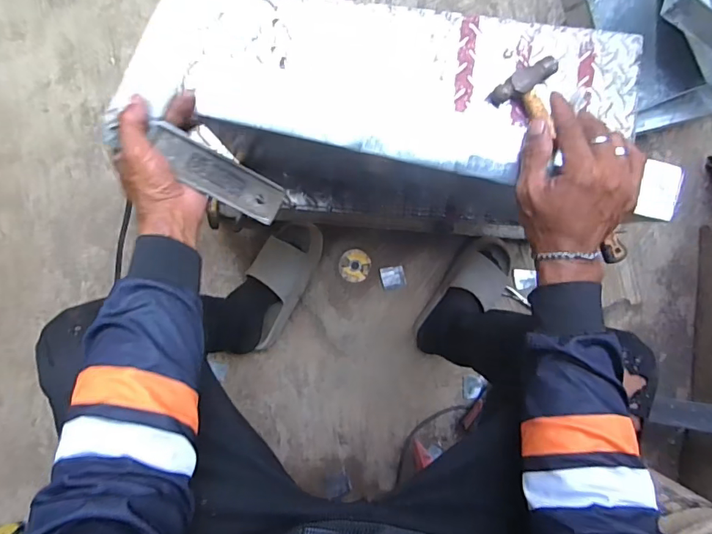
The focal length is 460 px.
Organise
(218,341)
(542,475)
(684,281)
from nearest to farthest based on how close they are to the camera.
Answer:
(542,475) → (218,341) → (684,281)

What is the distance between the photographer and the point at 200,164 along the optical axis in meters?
0.484

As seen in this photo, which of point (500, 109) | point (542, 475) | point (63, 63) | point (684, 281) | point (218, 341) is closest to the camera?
point (542, 475)

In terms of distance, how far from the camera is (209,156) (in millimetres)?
485

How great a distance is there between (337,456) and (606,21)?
3.358 feet

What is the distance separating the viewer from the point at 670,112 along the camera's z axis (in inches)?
37.96

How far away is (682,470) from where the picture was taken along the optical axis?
1.065 m

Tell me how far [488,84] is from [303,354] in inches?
24.50

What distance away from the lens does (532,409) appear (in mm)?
408

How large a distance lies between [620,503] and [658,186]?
28.7 cm

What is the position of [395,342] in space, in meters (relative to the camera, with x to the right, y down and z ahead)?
(0.083, 0.161, 0.984)

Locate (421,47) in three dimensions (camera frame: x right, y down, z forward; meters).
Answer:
(0.094, -0.317, 0.666)

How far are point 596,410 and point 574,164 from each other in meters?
0.204

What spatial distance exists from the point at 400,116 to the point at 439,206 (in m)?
0.143

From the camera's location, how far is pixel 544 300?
0.412 m

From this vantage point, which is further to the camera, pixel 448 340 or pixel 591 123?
pixel 448 340

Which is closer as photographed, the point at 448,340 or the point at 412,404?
the point at 448,340

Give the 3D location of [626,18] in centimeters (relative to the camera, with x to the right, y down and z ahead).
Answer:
(52.2, -48.0, 88.9)

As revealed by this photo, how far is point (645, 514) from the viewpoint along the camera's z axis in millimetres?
342

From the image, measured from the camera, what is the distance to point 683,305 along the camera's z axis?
3.451ft

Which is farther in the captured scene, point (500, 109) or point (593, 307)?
point (500, 109)

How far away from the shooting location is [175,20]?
473 millimetres

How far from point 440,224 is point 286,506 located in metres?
0.672
